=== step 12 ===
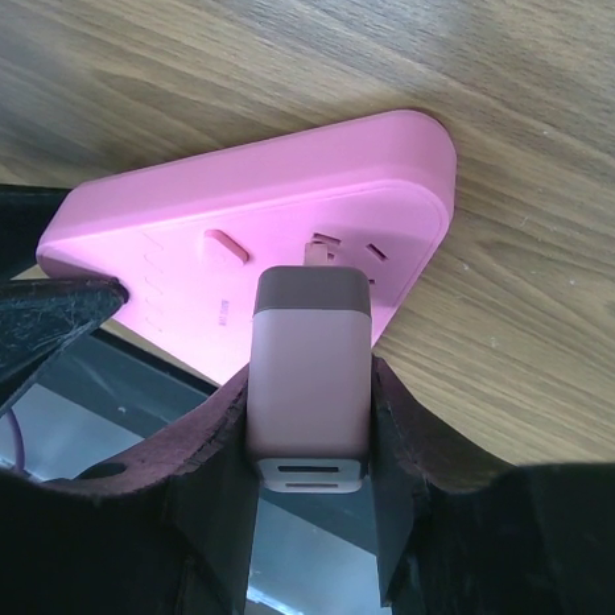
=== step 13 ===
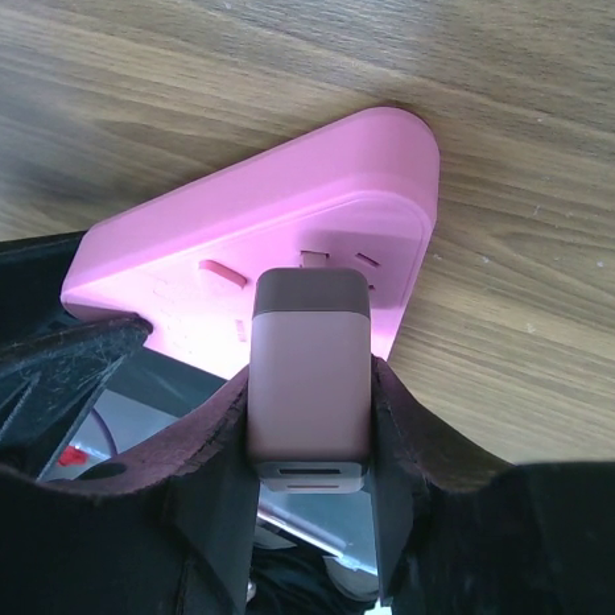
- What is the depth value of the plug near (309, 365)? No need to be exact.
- 11cm
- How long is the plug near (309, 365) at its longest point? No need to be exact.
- 5cm
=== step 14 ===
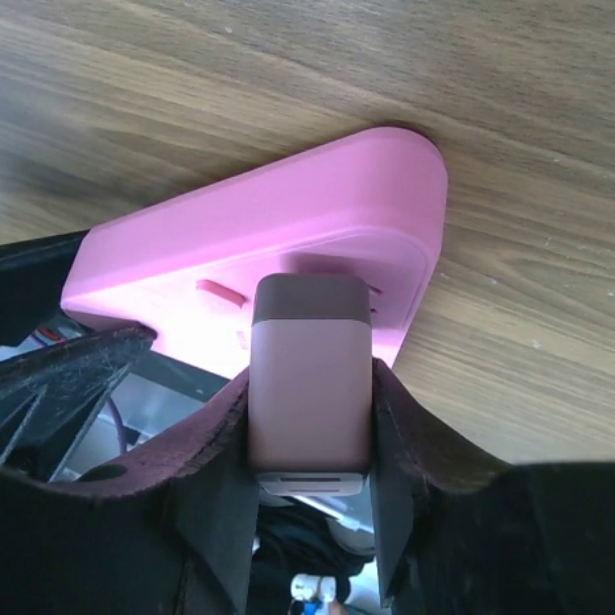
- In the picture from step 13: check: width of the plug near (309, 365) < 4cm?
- yes
